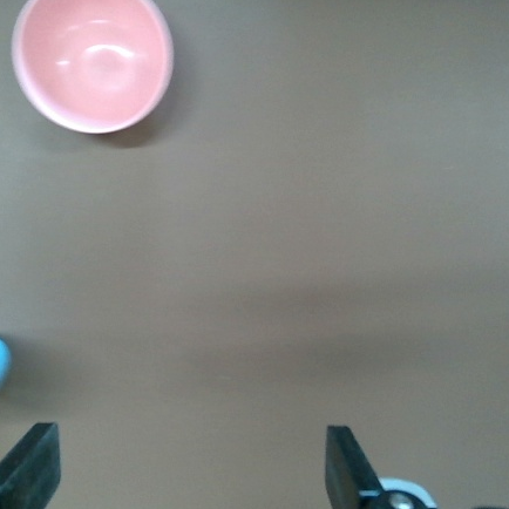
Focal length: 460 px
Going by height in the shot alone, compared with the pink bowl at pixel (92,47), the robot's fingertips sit lower.
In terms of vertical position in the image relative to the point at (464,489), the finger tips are further up.
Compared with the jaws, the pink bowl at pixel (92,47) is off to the left.
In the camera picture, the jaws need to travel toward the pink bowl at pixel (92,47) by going up.
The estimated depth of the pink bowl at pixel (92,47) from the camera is 0.439 m.
